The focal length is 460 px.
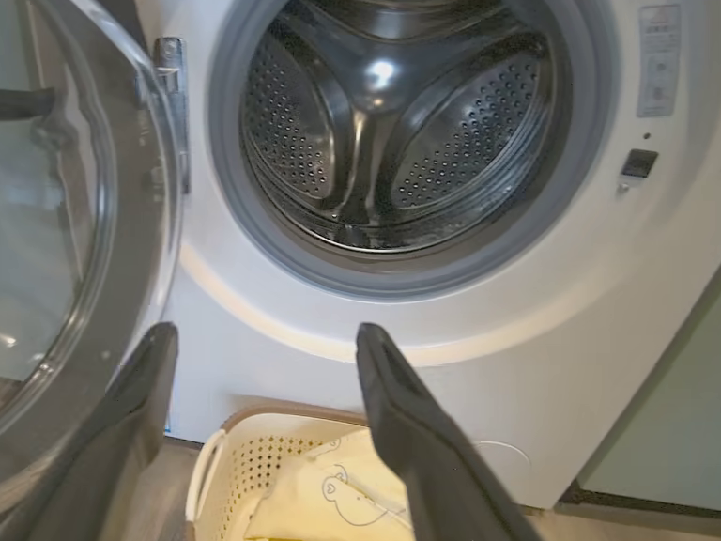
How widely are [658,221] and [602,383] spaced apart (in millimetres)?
186

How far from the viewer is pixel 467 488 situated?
2.71 inches

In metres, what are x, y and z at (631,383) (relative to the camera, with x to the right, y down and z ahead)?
(0.275, 0.117, 0.530)

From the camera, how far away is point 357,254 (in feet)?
1.674

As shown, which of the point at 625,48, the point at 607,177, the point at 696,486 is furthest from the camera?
the point at 696,486

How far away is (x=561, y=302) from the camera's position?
487mm

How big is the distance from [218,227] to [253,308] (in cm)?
10.4

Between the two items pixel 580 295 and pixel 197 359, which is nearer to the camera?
pixel 580 295

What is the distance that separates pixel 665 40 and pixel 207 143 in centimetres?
36.8

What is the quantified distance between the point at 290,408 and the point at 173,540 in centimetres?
22.4

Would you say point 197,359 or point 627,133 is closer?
point 627,133

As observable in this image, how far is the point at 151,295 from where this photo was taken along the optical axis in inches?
11.66

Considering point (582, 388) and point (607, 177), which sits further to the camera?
point (582, 388)

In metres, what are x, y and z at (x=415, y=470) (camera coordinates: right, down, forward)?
(0.009, 0.032, 0.078)

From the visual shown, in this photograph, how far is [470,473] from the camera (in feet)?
0.232

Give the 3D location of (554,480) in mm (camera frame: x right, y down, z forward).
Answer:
(238, 263, 625)

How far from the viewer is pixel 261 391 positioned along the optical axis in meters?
0.567

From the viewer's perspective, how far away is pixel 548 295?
19.22 inches

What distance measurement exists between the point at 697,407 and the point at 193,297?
1.806 feet

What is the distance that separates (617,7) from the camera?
1.182 feet

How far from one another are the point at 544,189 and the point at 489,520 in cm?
41.1

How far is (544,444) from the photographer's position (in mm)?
587

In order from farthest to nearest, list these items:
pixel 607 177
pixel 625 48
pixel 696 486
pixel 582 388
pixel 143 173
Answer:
pixel 696 486
pixel 582 388
pixel 607 177
pixel 625 48
pixel 143 173
